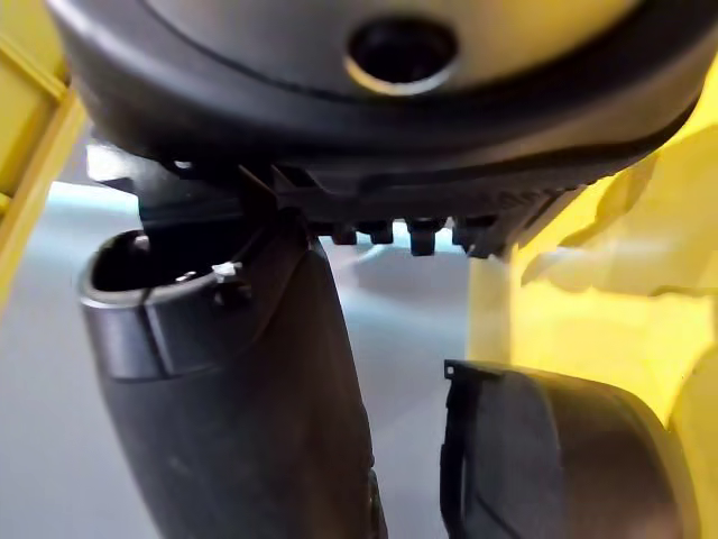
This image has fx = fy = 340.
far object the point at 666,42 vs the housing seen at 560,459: The housing seen at 560,459
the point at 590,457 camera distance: 10 centimeters
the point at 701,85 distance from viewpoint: 6 centimeters
